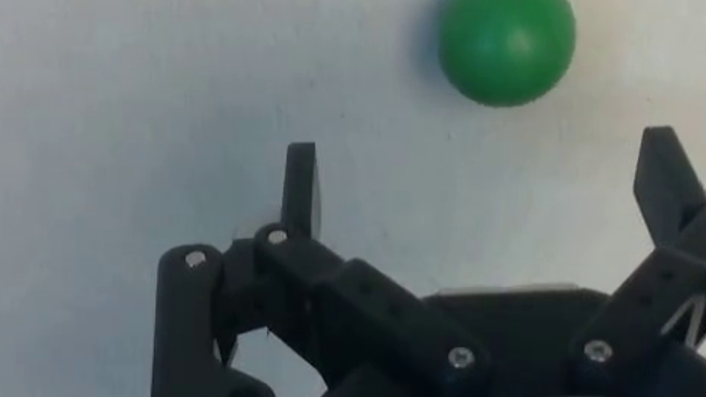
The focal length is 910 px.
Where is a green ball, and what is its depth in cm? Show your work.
Position in the image: (509, 33)
Opposite edges: (436, 36), (575, 36)
Apparent span = 575 - 436 = 139 px
True span ≈ 4.3 cm
Depth = focal length · true span / apparent span = 910 · 4.3 / 139 = 28.2 cm
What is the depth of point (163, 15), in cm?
32.0
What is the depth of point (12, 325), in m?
0.430
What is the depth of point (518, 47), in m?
0.278
